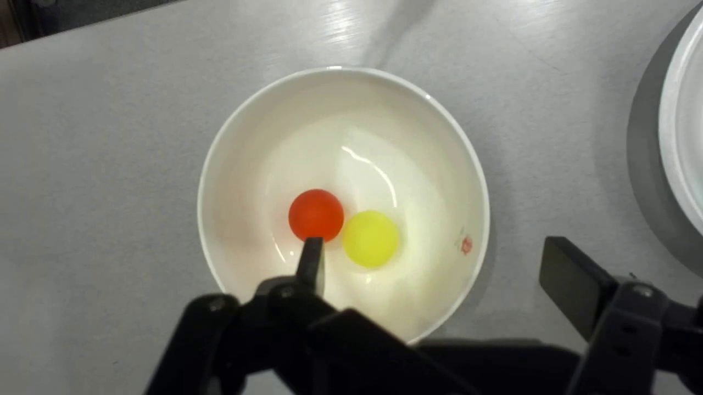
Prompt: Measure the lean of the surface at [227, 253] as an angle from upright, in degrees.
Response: Approximately 21°

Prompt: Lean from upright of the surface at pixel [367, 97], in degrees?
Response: Approximately 23°

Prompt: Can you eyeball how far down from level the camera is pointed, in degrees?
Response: Approximately 79°

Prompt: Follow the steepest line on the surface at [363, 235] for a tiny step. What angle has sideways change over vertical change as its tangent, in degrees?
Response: Approximately 81°

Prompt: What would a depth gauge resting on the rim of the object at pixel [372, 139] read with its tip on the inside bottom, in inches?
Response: Approximately 2.6in

